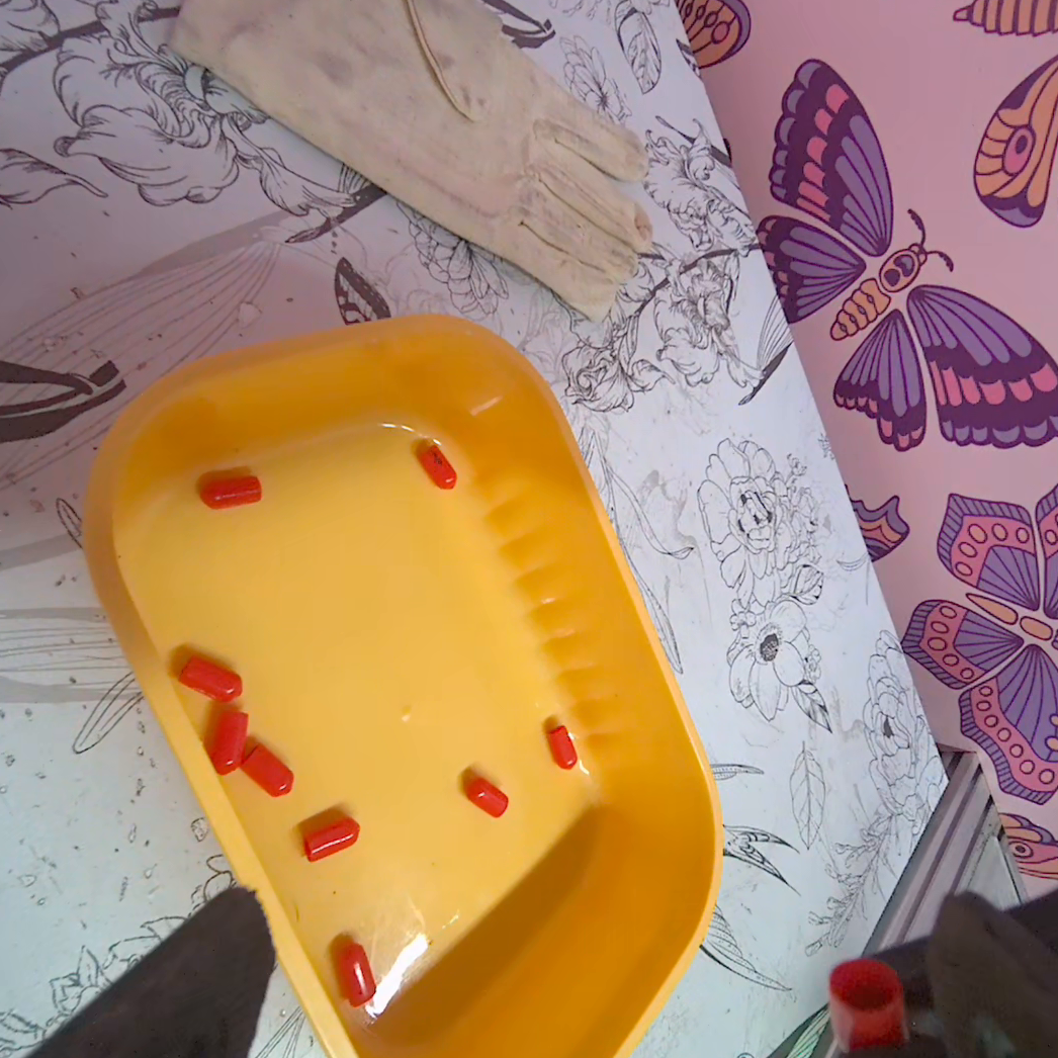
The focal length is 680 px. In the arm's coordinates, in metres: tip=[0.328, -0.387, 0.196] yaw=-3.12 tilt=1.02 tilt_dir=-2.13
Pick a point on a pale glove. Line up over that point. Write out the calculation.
Pale glove: at (442, 108)
Going straight down, the gripper lands at: (231, 852)
Gap right in the picture ~ 0.043 m
Gap up in the picture ~ 0.323 m
Picture right, in the arm's axes = (cos(yaw), sin(yaw)) = (cos(-3.12), sin(-3.12)) = (-1.000, -0.022)
Picture up, in the arm's axes = (-sin(yaw), cos(yaw)) = (0.022, -1.000)
Move = gap right * picture right + gap up * picture up = 0.043 * (-1.000, -0.022) + 0.323 * (0.022, -1.000) = (-0.036, -0.324) m
Target = tip + move = (0.328, -0.387) + (-0.036, -0.324) = (0.292, -0.711) m
Distance to move = sqrt((-0.036)**2 + (-0.324)**2) = 0.326 m
Lined up before moving (within 0.02 m)? 0.326 >= 0.02, so no
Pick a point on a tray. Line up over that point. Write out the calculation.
Tray: at (700, 791)
Going straight down, the gripper lands at: (231, 852)
Gap right in the picture ~ 0.164 m
Gap up in the picture ~ 0.017 m
Picture right, in the arm's axes = (cos(yaw), sin(yaw)) = (cos(-3.12), sin(-3.12)) = (-1.000, -0.022)
Picture up, in the arm's axes = (-sin(yaw), cos(yaw)) = (0.022, -1.000)
Move = gap right * picture right + gap up * picture up = 0.164 * (-1.000, -0.022) + 0.017 * (0.022, -1.000) = (-0.164, -0.021) m
Target = tip + move = (0.328, -0.387) + (-0.164, -0.021) = (0.164, -0.408) m
Distance to move = sqrt((-0.164)**2 + (-0.021)**2) = 0.165 m
Lined up before moving (within 0.02 m)? 0.165 >= 0.02, so no
